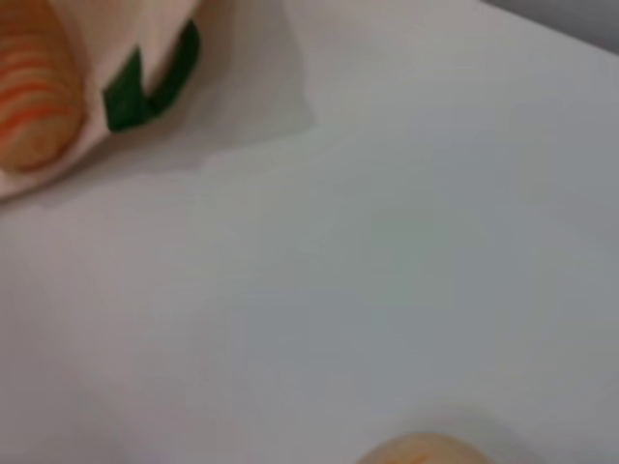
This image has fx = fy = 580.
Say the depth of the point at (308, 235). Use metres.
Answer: 0.299m
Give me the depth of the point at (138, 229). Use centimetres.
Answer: 32.5cm
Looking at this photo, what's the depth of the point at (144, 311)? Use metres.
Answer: 0.300m
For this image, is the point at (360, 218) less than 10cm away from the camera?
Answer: no
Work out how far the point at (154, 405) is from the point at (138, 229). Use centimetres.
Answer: 9.9cm
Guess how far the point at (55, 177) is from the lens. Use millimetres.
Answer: 354mm
